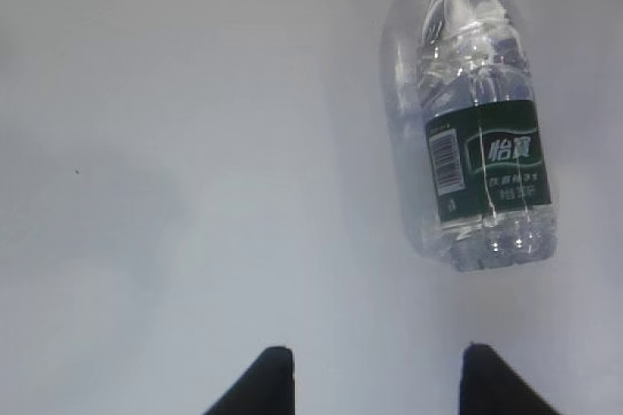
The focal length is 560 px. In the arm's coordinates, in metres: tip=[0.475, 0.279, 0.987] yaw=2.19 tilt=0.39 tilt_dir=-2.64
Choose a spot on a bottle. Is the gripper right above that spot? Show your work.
Bottle: pixel (496, 213)
Spot straight below the gripper: (355, 298)
Gap right in the image ≈ 0.068 m
Gap up in the image ≈ 0.047 m
Image right, in the arm's axes = (cos(yaw), sin(yaw)) = (cos(2.19), sin(2.19)) = (-0.580, 0.814)
Image up, in the arm's axes = (-sin(yaw), cos(yaw)) = (-0.814, -0.580)
Move = gap right * image right + gap up * image up = 0.068 * (-0.580, 0.814) + 0.047 * (-0.814, -0.580) = (-0.078, 0.028) m
Target = tip + move = (0.475, 0.279) + (-0.078, 0.028) = (0.397, 0.307) m
Length of the move = sqrt((-0.078)^2 + 0.028^2) = 0.083 m
Lined up (within 0.02 m)? 0.083 >= 0.02, so no
